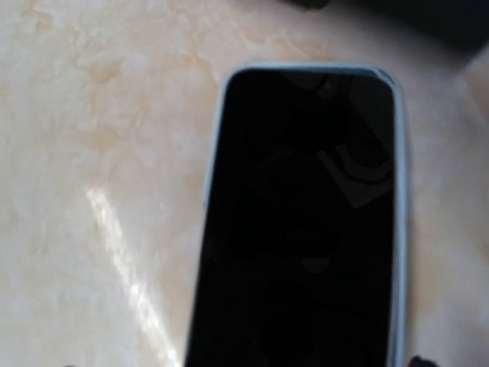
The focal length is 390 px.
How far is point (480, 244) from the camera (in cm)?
14.2
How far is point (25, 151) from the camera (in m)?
0.185
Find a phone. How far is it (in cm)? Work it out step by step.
Pixel: (301, 282)
Endpoints: (207, 213), (405, 219)
Span in pixels = √((405 − 207)² + (219 − 213)²) = 198 px
Real span ≈ 8.1 cm
Distance = focal length × real span / span in pixels = 390 × 8.1 / 198 = 16.0 cm
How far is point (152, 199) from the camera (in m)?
0.168
